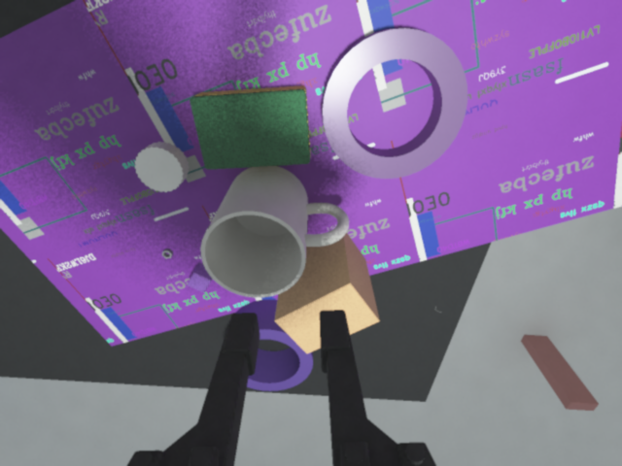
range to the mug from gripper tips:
0.221 m
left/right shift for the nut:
0.146 m to the left
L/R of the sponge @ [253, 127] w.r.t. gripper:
left
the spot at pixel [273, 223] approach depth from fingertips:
0.211 m
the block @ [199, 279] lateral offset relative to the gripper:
0.108 m to the left
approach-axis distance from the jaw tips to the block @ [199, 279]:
0.196 m
